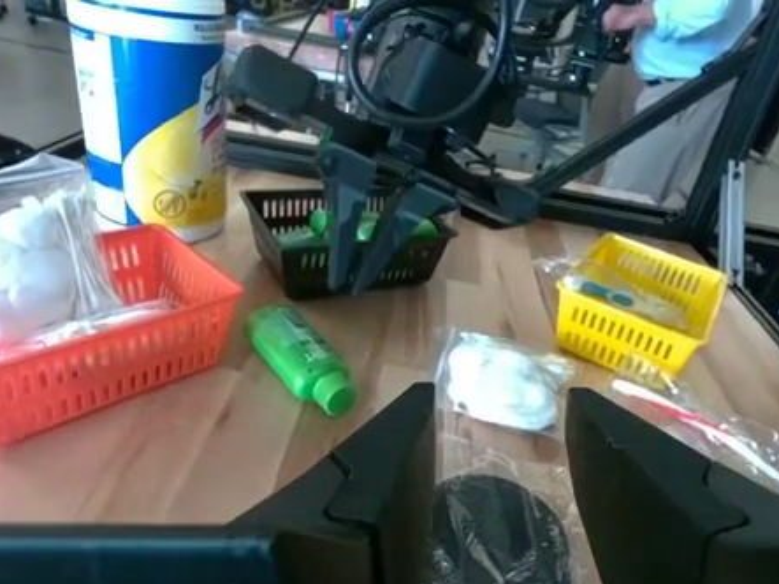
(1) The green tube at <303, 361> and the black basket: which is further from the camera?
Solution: The black basket.
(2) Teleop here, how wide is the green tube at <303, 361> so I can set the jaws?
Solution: 3.5cm.
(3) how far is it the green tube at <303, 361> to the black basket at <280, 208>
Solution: 20.0cm.
